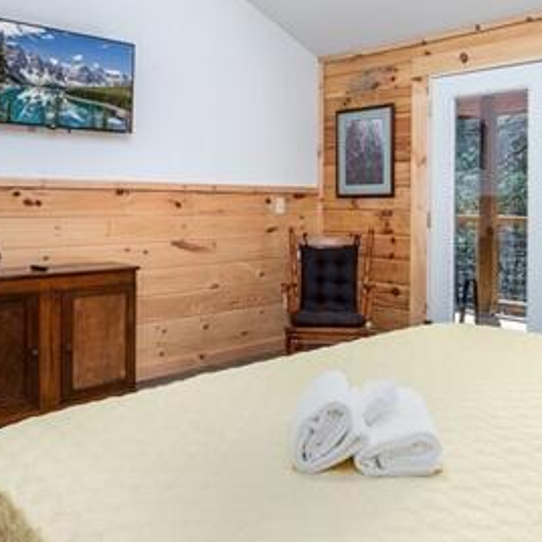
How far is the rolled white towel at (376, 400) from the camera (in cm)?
145.0
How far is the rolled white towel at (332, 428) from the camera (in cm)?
129.4
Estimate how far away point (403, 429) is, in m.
1.262
